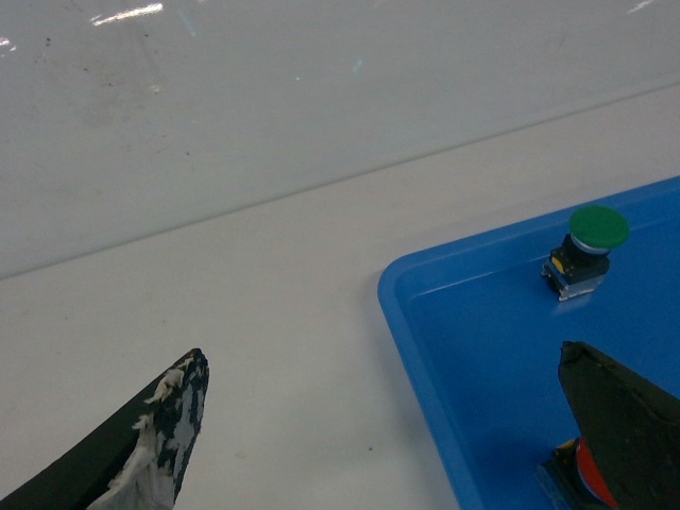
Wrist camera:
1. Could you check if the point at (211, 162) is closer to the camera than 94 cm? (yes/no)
Yes.
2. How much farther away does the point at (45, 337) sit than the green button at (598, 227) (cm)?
Something like 8.9 cm.
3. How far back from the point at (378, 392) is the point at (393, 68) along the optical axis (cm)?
Approximately 10.7 cm.
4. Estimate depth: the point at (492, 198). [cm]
43.0 cm, roughly.
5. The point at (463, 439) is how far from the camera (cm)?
29.0 cm.
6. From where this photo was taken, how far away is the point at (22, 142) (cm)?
I'd estimate 37.6 cm.
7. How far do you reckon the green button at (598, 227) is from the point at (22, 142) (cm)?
Around 47.2 cm.
